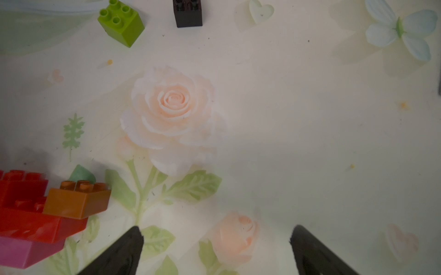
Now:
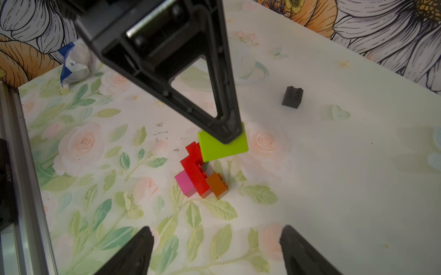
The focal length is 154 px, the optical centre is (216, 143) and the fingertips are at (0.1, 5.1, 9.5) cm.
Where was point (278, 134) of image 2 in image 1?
[189, 81]
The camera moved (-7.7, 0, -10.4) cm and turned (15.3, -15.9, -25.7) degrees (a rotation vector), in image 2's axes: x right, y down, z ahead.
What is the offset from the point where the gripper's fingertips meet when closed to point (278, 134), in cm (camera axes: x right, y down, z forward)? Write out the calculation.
Same point in image 1: (189, 81)
Lens distortion: small
Corrected for the turn = (189, 81) rotated by (-15.3, 15.9, 25.7) degrees = (250, 128)
Shift in x = 250 - 278 = -28 px
Pixels from centre = 250 - 216 = 34 px
Depth = (focal length * move right - pixels from centre * move ahead) / shift = (154 * (-7.7) - 34 * (-10.4)) / (-28) = (-1185.8 - (-353.6)) / (-28) = -832.2 / (-28) = 29.7 cm
Right of the camera: about 11.9 cm
Down from the camera: about -1.6 cm
From the fingertips = (right, down, depth) - fingertips = (11.9, -1.6, 29.7) - (0.1, 5.1, 9.5) = (11.8, -6.7, 20.2) cm
Between the fingers? no
